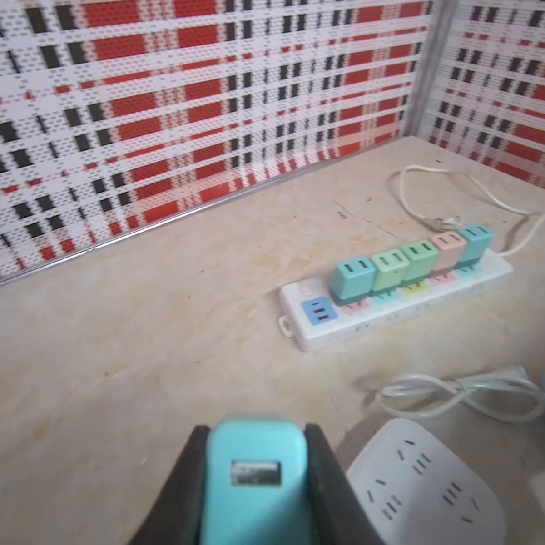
the teal plug at pixel x=356, y=271 aperture needed:
2 inches
measured depth of the teal plug at pixel x=356, y=271:
13 inches
distance camera to the power strip at pixel x=319, y=322:
14 inches
